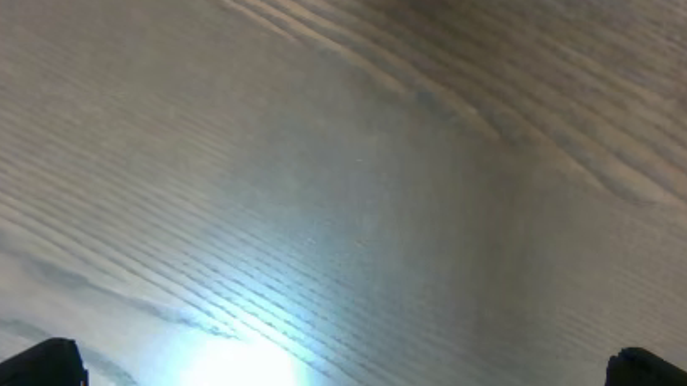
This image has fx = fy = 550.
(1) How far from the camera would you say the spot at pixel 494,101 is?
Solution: 34 cm
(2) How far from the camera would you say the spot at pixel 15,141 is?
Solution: 34 cm
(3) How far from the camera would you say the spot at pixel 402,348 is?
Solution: 35 cm
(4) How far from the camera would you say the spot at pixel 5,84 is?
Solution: 34 cm
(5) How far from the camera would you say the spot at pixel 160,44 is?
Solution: 34 cm
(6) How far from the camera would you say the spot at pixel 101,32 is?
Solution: 34 cm
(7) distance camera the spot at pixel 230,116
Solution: 34 cm
